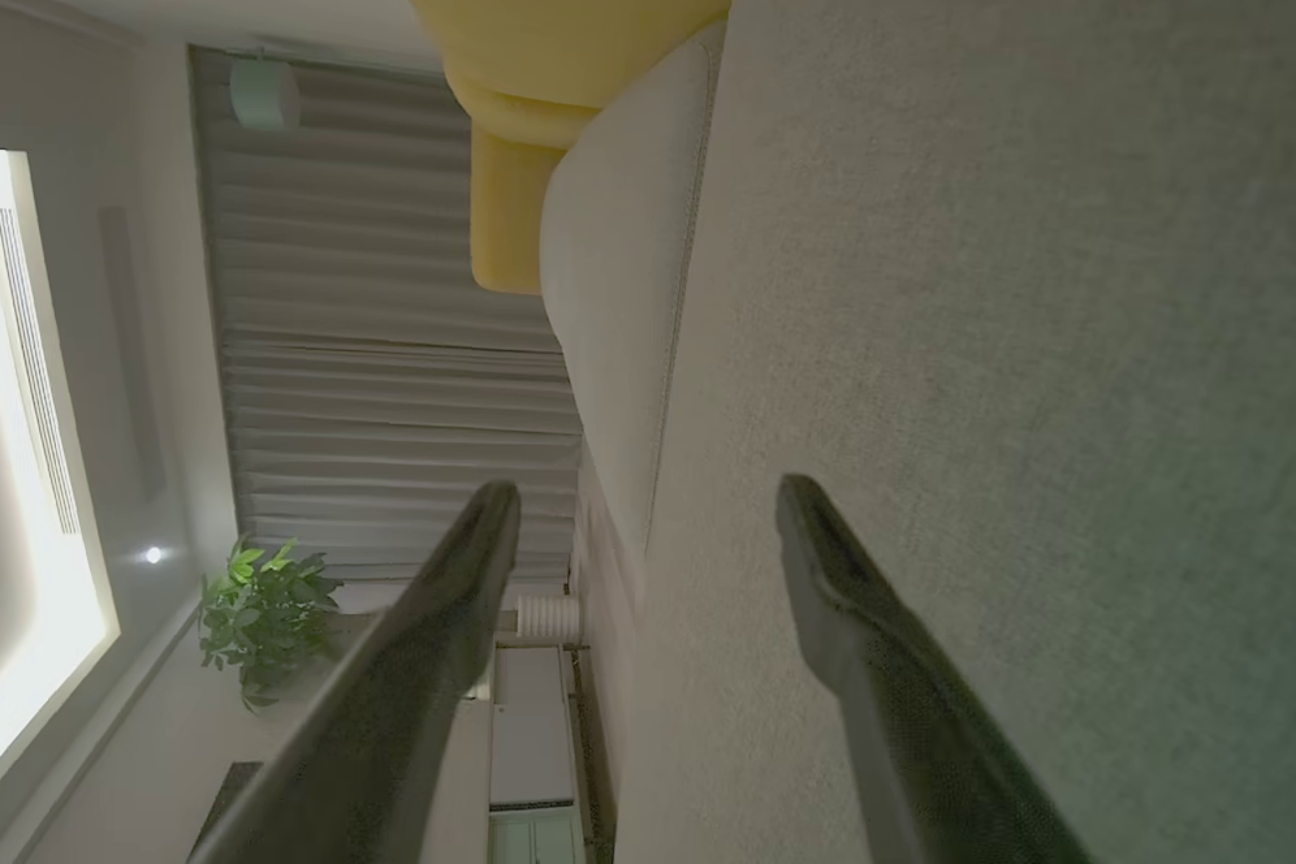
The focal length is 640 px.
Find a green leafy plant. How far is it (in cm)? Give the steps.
Position in the image: (266, 605)
Edges: (260, 706), (273, 556)
Size in pixels = sqrt((273 - 260)**2 + (706 - 556)**2) = 151 px
Physical size ~ 72.6 cm
Depth = focal length * physical size / size in pixels = 640 * 72.6 / 151 = 307.7 cm
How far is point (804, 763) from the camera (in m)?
0.20
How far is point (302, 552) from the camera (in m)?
3.52
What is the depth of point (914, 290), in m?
0.16
